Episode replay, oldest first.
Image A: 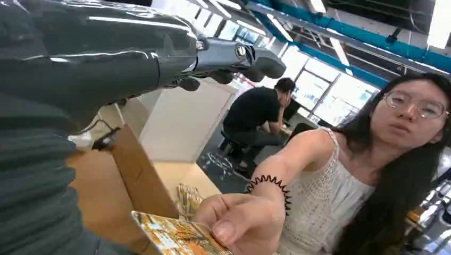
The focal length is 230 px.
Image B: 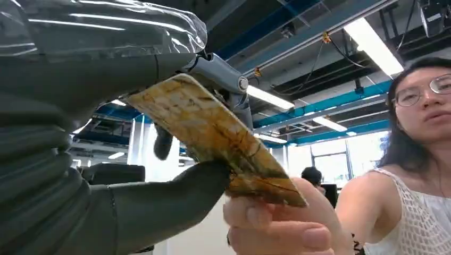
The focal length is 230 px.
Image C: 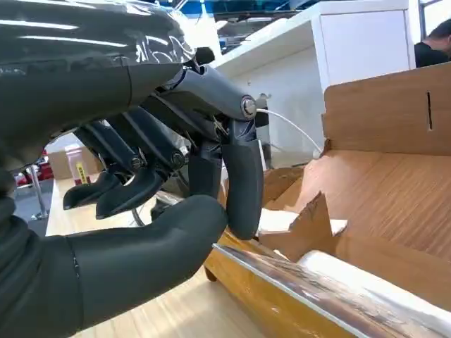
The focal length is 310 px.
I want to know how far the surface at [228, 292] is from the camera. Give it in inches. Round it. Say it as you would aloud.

ten inches

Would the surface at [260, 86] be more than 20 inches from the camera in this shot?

yes

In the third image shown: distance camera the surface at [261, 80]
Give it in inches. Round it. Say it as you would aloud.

twenty-nine inches

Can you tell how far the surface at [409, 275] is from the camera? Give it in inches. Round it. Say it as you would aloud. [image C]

six inches

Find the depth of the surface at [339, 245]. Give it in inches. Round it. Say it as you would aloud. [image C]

seven inches

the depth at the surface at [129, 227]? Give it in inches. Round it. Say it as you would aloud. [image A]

ten inches

